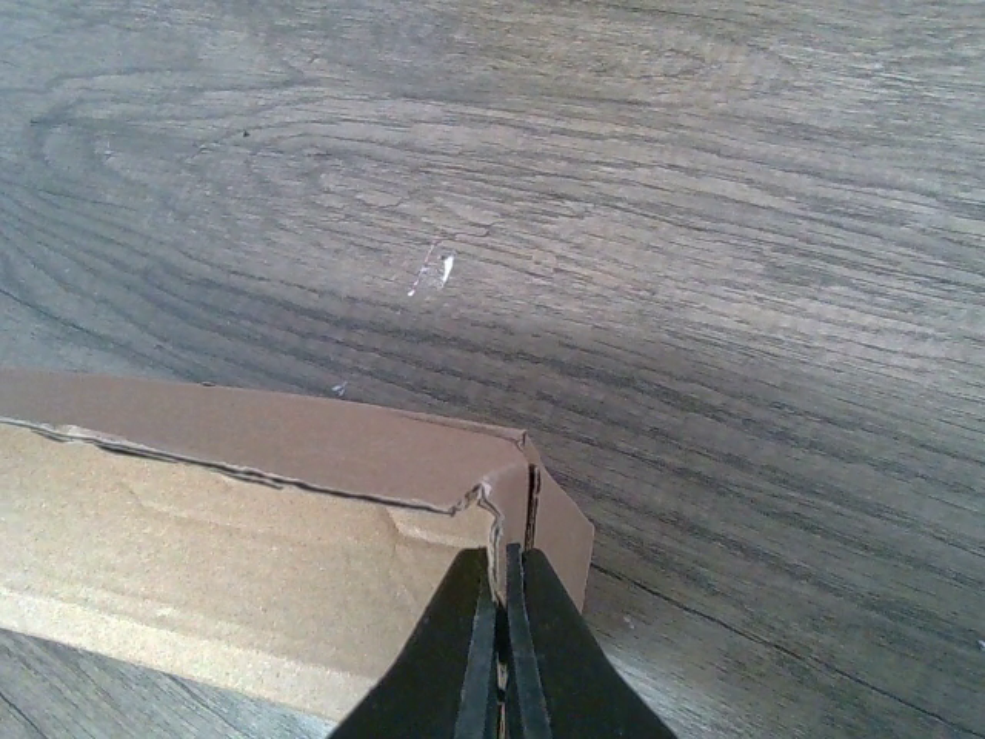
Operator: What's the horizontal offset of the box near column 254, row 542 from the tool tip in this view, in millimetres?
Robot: Left 48 millimetres.
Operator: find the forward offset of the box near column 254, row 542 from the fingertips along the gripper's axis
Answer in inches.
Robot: 0.7 inches.
